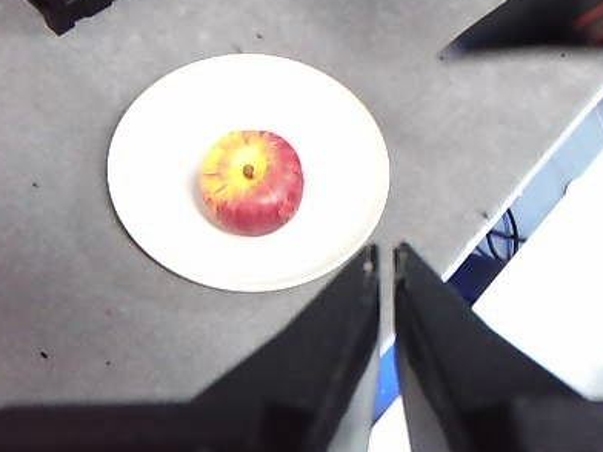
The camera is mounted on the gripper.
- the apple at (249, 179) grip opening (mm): 70
